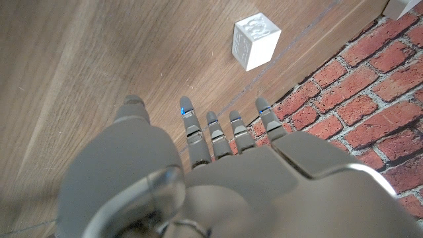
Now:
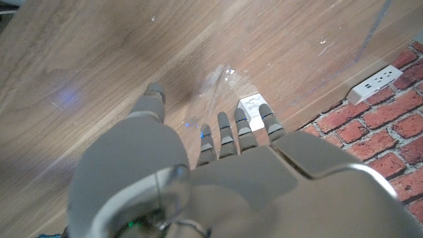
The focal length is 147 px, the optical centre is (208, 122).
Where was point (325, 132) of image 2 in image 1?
[353, 65]
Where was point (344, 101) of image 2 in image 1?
[379, 20]
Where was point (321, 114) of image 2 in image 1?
[347, 44]
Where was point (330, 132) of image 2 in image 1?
[360, 64]
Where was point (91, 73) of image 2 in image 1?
out of view
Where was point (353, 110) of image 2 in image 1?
[394, 29]
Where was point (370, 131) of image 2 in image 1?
[418, 50]
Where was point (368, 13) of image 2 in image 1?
out of view
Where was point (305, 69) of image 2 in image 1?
out of view
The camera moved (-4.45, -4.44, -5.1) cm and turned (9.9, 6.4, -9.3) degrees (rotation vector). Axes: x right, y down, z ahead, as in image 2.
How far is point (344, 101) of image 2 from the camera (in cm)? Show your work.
Match in image 1: (379, 20)
Lens distortion: small, but non-square pixels can throw off triangulation
Depth by eye ≈ 63.0 cm
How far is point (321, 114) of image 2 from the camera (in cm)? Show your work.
Match in image 1: (347, 44)
Lens distortion: small, but non-square pixels can throw off triangulation
Depth by eye ≈ 64.9 cm
